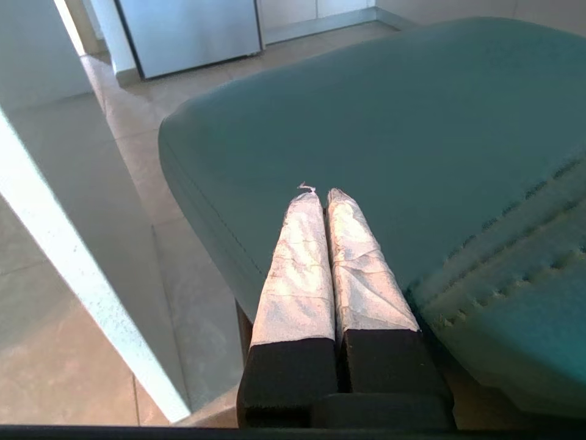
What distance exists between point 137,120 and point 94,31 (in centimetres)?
92.4

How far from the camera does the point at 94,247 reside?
0.469 m

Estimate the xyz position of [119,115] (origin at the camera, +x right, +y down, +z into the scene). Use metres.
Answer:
(-0.725, -0.435, 1.645)

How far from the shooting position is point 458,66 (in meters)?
0.382

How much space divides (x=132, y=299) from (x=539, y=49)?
600 millimetres

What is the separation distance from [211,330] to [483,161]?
74.2cm

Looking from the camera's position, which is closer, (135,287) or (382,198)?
(382,198)

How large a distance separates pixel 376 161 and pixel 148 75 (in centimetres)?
184.3

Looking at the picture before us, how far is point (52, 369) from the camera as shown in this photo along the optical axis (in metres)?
0.838

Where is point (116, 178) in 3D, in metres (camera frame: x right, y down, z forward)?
(-0.351, -0.082, 0.781)

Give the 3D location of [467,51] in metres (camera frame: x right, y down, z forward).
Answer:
(0.180, -0.173, 0.409)

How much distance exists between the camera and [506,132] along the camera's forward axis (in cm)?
29.1

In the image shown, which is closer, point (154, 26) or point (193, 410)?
point (193, 410)

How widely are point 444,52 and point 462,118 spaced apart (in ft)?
0.460

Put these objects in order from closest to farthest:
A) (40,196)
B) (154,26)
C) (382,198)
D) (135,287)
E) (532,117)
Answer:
1. (382,198)
2. (532,117)
3. (40,196)
4. (135,287)
5. (154,26)

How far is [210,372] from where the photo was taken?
80.4 centimetres

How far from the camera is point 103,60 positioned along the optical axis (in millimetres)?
2096

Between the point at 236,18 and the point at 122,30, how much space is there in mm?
510

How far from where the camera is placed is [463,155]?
0.892 feet

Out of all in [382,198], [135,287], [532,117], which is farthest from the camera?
[135,287]

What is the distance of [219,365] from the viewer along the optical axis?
816 mm

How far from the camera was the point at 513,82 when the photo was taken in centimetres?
35.1
